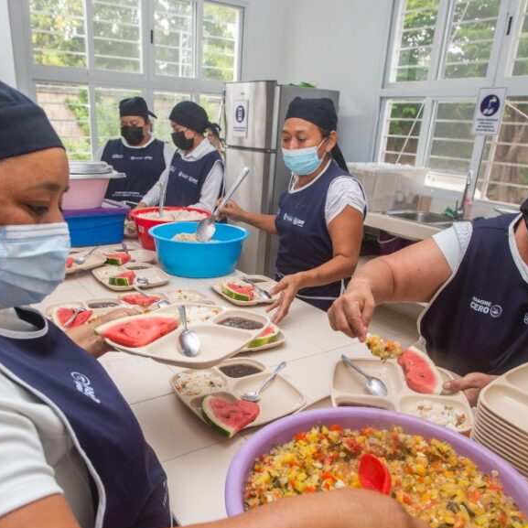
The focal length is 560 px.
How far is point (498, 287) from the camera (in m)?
1.153
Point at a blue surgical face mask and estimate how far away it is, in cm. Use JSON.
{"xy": [18, 263], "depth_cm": 65.4}
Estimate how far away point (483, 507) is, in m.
0.686
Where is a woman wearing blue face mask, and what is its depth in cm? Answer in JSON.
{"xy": [312, 211], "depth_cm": 182.4}
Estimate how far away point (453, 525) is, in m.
0.669
